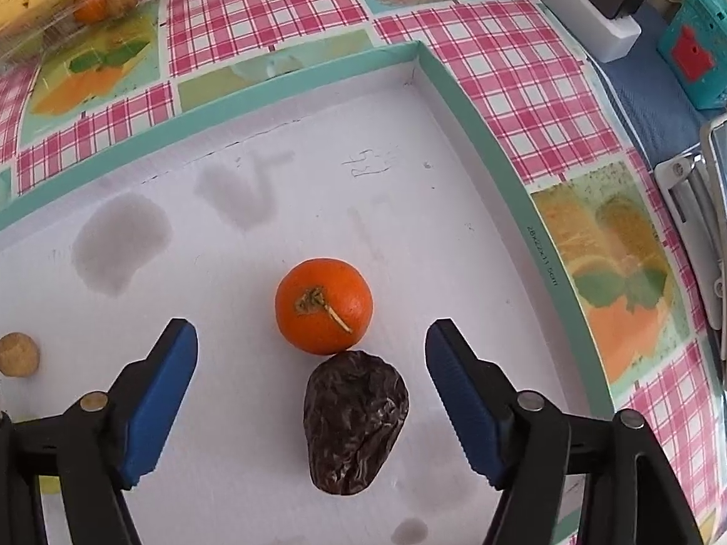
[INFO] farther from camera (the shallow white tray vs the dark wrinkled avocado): shallow white tray
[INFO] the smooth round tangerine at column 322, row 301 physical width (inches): 1.4
